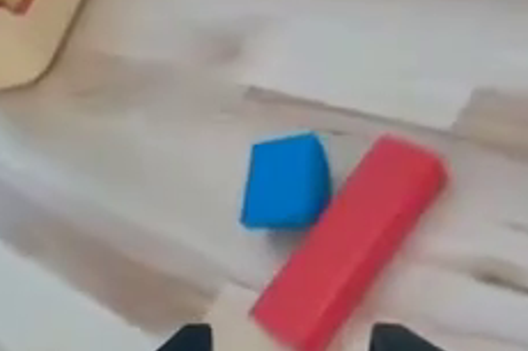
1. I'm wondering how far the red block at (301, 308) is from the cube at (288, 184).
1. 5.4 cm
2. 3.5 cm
1.
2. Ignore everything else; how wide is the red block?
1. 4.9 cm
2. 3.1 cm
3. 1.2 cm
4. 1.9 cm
2.
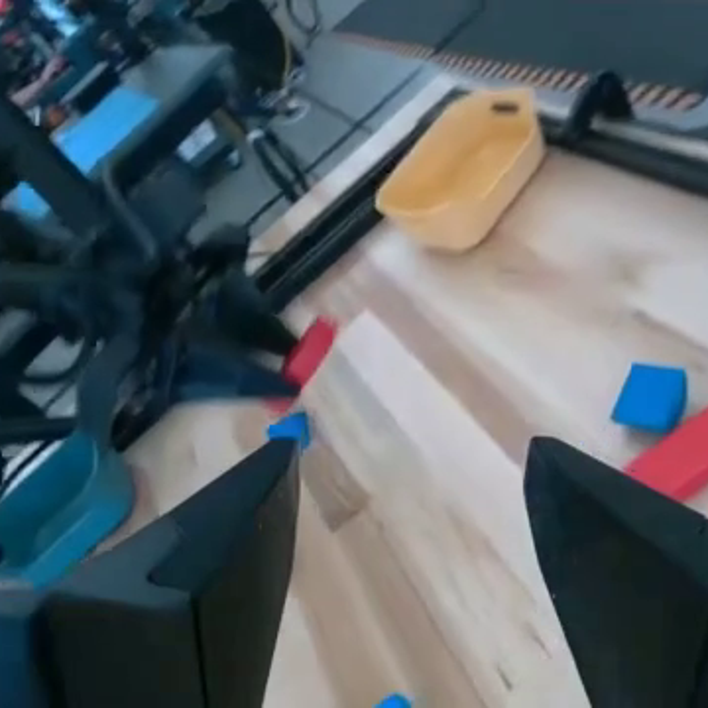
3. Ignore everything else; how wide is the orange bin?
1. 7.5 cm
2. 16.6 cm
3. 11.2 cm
2.
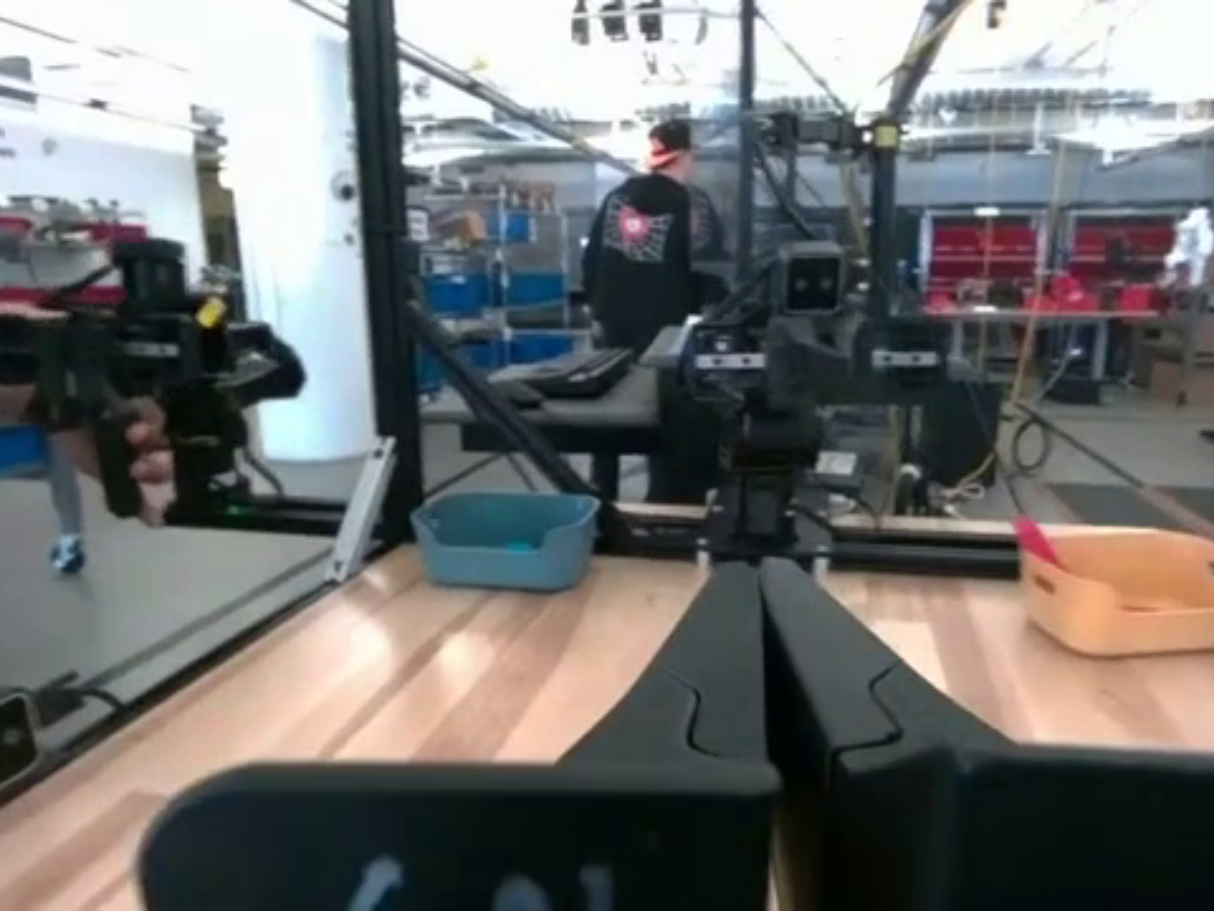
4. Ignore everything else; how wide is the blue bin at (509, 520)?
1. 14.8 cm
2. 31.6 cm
1.
